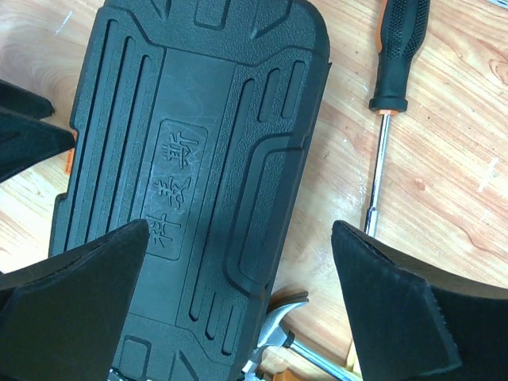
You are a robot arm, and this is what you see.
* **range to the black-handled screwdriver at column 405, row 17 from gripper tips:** 16.9 centimetres
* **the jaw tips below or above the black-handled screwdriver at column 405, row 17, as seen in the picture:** below
